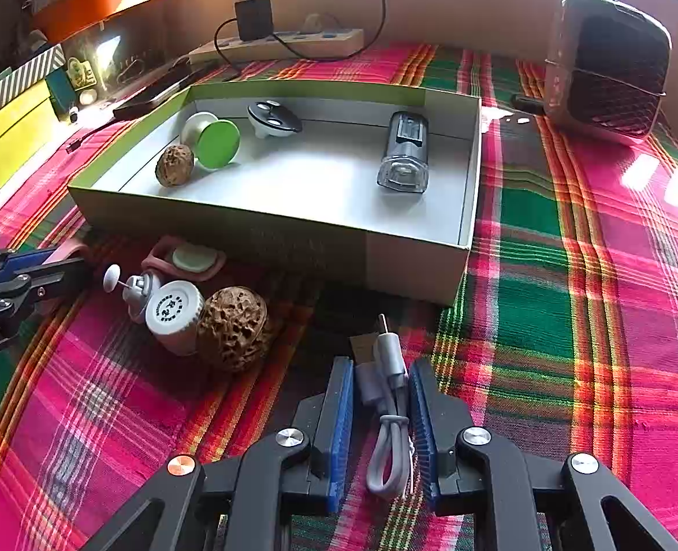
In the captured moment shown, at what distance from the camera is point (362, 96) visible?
0.750 feet

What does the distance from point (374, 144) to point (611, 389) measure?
0.201m

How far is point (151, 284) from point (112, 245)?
0.262 ft

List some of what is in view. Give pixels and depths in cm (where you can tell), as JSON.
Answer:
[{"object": "white capped bottle", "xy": [174, 312], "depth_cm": 13.1}, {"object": "pink case", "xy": [187, 258], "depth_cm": 14.5}, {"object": "folded grey USB cable", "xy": [389, 413]}, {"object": "box", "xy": [415, 263], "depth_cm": 13.0}, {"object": "pink mesh heater", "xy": [608, 66]}]

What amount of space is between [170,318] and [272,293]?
0.047 meters

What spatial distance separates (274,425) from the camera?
0.119 metres

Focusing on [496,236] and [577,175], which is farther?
[577,175]

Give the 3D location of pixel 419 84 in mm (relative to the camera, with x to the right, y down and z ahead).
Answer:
(76, -191, 312)

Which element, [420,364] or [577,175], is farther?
[577,175]

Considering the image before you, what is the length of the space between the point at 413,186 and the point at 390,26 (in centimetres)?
40.9

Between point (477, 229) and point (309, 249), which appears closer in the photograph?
point (309, 249)

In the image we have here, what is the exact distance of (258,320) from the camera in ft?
0.411

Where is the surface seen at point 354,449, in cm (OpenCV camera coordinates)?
(0.4, 6.0, 11.2)

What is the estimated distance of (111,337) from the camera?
5.84 inches

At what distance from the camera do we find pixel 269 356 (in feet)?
0.452

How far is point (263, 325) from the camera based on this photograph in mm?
127

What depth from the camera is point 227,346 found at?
0.385 feet

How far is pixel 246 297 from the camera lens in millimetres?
126
